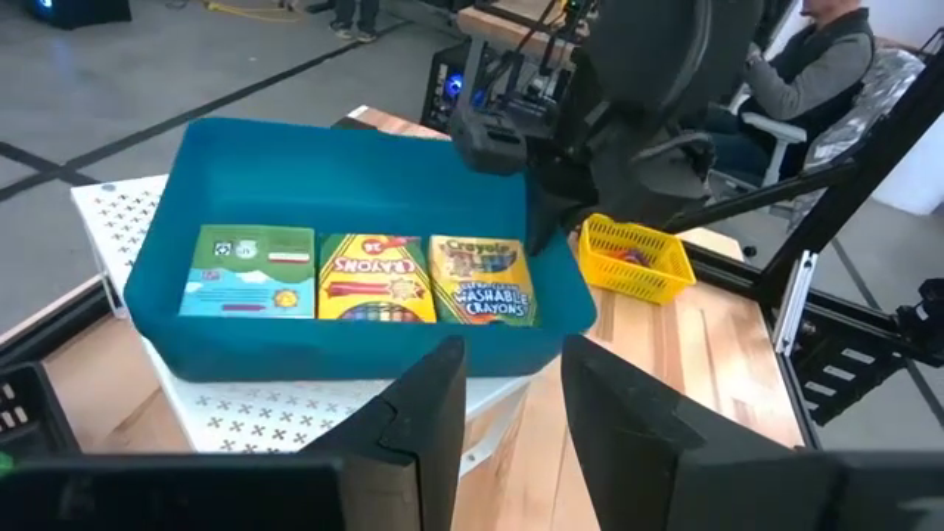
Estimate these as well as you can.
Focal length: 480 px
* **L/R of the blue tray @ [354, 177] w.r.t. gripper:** left
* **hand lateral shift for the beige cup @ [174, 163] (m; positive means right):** No beige cup visible.
